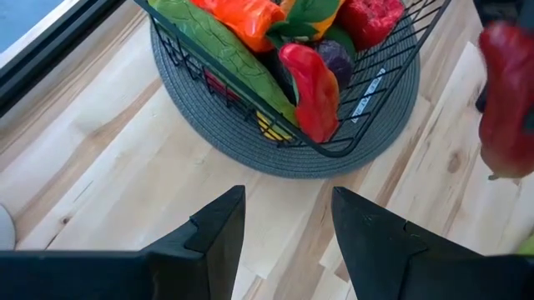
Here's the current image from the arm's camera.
(1) How much do the fingers need to go left or right to get in line with the basket at pixel (366, 83)?
[A] 0.123 metres left
[B] 0.123 metres right
Solution: B
(2) How far should I advance the hand so its fingertips are level with the basket at pixel (366, 83)?
[A] 0.142 metres
[B] 0.282 metres
Solution: B
